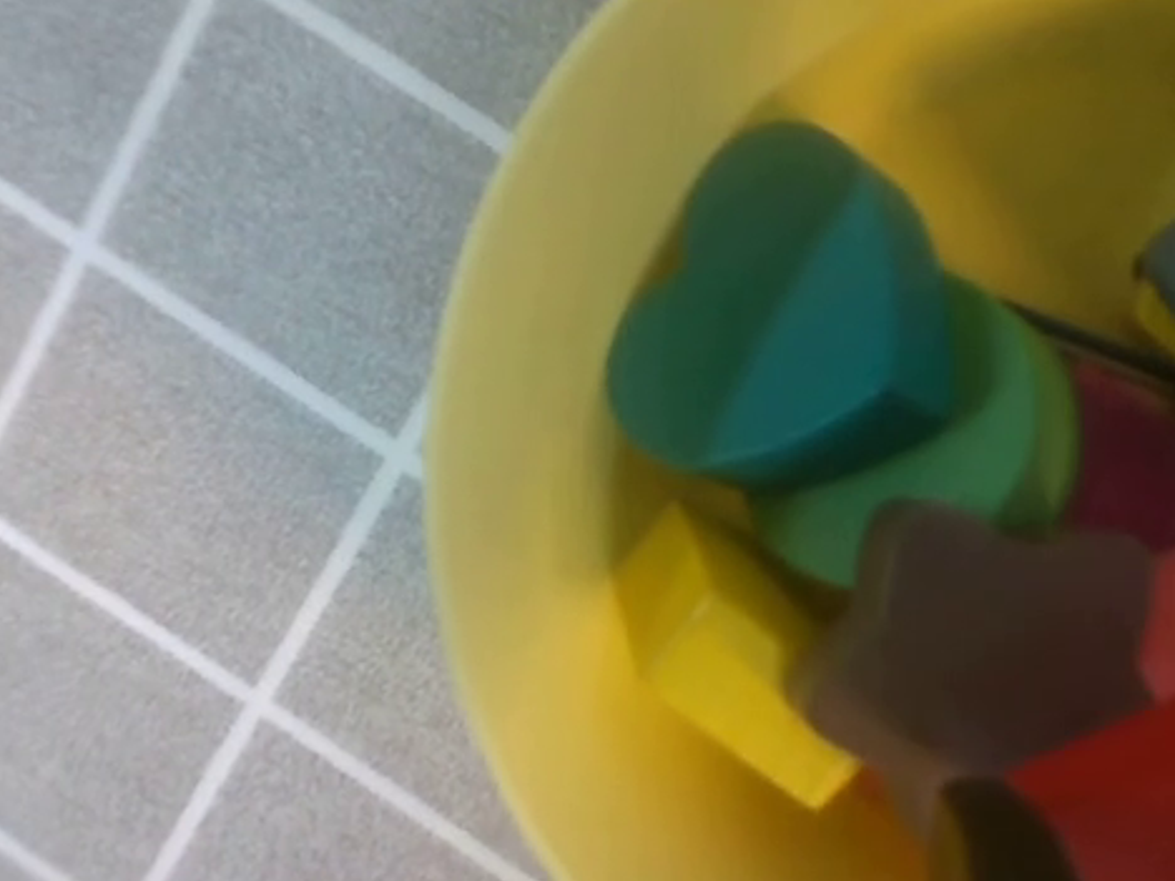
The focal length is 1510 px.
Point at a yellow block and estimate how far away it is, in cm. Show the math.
Pixel: (726, 651)
Edges: (628, 553), (857, 772)
Size in the image = √((857 - 628)² + (772 - 553)²) = 317 px
Real size ≈ 3.2 cm
Distance from the camera = focal length × real size / size in the image = 1510 × 3.2 / 317 = 15.2 cm
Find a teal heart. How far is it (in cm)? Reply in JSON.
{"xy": [777, 315], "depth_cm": 14.2}
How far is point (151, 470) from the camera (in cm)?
19.6
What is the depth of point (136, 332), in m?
0.192
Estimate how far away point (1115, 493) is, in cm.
14.6
